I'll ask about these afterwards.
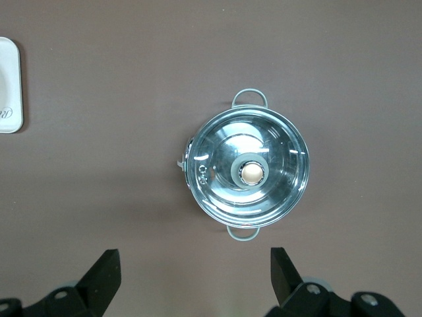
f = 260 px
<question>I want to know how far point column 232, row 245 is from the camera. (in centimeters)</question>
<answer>65.8</answer>
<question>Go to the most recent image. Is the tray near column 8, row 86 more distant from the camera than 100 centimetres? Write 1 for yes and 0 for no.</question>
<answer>0</answer>
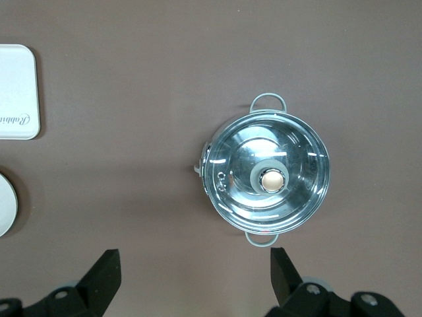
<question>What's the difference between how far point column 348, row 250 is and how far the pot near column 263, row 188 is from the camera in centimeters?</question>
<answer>19.7</answer>
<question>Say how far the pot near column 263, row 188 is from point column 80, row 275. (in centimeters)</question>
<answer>55.5</answer>
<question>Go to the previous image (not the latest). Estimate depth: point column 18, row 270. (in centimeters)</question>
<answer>66.0</answer>
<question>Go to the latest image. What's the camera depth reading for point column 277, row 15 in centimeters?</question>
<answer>58.0</answer>
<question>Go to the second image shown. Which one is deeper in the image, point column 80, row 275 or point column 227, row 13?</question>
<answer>point column 80, row 275</answer>
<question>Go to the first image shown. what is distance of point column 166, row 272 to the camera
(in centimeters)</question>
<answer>66.4</answer>
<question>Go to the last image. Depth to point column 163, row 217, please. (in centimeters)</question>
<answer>64.7</answer>
